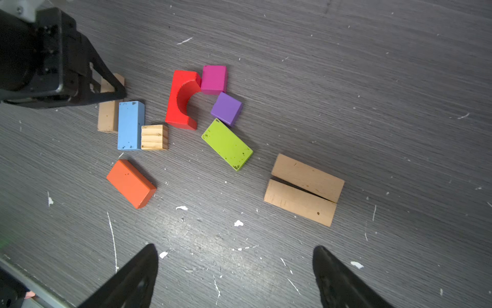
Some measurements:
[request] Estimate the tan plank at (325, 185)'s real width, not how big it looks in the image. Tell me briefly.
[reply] Around 0.024 meters across.
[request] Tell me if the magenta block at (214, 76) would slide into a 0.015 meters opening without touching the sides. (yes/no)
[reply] No
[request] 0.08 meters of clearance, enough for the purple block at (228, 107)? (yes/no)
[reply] Yes
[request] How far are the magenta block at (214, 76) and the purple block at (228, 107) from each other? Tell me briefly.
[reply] Just about 0.042 meters.
